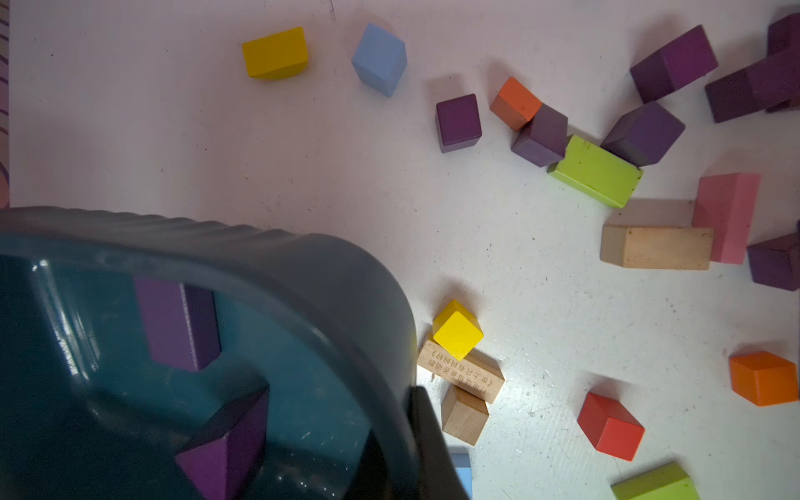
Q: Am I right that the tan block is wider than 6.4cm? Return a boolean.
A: False
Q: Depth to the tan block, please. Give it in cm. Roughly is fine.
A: About 20cm
